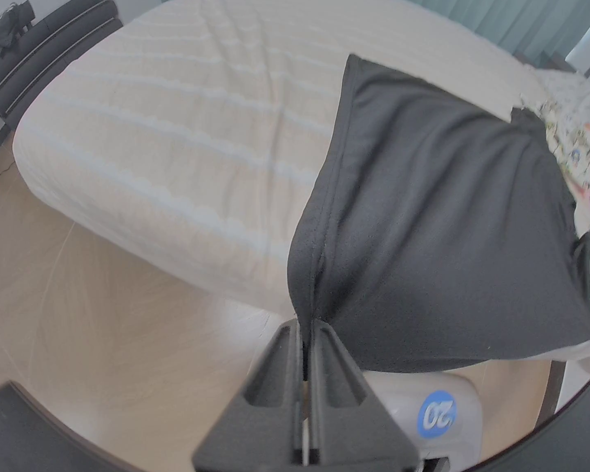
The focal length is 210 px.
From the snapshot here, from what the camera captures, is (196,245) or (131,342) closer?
(196,245)

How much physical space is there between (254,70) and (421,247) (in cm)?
32.1

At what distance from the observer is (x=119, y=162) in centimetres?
19.4

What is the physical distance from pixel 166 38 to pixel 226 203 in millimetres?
432

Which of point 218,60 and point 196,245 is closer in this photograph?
point 196,245

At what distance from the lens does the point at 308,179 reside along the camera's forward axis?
20.1cm

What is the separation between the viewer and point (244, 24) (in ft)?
1.01

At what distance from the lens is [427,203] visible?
0.645ft

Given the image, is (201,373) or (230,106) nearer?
(230,106)

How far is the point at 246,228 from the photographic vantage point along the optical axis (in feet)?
0.61

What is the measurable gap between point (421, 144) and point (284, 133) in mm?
161

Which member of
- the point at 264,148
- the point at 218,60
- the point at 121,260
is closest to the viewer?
the point at 264,148

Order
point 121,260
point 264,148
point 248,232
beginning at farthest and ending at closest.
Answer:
point 121,260 > point 264,148 > point 248,232

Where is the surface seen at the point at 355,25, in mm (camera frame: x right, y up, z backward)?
(143, 502, -352)

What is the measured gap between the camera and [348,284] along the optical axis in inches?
6.41

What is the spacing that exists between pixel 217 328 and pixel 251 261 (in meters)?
0.45

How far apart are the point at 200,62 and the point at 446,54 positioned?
61.7 cm

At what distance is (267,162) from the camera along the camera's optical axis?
20.4 cm

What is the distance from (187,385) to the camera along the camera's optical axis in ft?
1.57

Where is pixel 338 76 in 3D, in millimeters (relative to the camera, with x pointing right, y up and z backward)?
(65, 244, -268)

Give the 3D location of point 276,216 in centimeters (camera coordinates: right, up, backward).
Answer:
(-1.7, 1.7, -18.8)

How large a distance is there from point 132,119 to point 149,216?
14.6cm

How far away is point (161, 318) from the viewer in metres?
0.53
